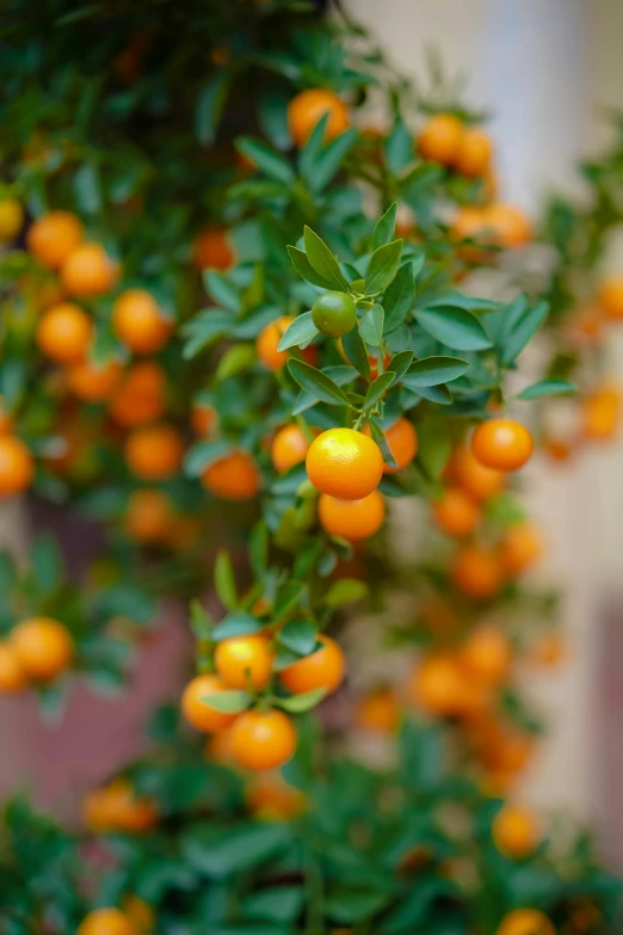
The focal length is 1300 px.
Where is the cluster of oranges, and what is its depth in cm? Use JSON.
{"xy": [257, 676], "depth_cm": 74.1}
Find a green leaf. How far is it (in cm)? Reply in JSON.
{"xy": [454, 328], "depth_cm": 71.0}
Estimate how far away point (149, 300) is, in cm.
89.9
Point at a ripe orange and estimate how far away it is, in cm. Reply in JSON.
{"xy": [344, 463], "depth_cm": 64.4}
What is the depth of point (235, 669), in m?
0.736
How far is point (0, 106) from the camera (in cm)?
88.7
